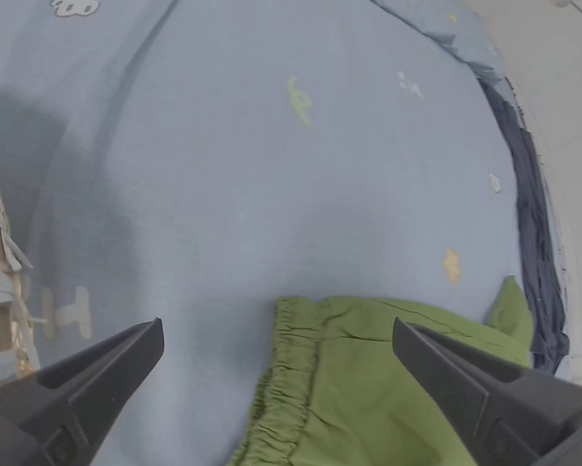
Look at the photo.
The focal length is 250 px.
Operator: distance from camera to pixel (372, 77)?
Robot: Approximately 25.5 cm
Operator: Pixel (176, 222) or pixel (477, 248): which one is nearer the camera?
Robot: Pixel (176, 222)
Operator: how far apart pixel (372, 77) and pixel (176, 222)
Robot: Approximately 26.8 cm
